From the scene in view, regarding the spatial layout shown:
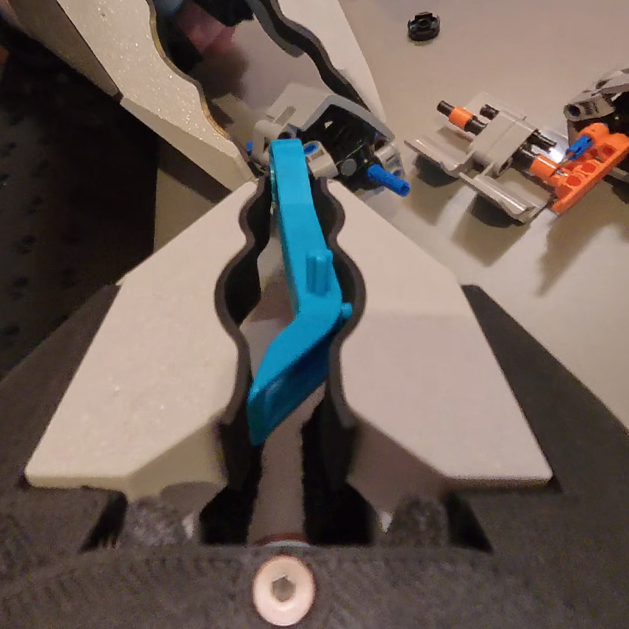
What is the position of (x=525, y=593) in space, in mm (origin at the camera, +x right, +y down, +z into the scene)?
(20, 26, 56)

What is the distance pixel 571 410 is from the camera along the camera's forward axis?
0.08 metres

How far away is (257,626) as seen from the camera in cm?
5.2

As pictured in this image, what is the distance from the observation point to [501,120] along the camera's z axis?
199 millimetres

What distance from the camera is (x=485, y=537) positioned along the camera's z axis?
64 mm

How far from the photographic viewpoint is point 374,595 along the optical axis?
54mm

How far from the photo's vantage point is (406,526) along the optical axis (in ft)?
0.21

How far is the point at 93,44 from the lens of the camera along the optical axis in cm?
15.7

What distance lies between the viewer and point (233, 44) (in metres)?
0.27

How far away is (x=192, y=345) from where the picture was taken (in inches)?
3.24
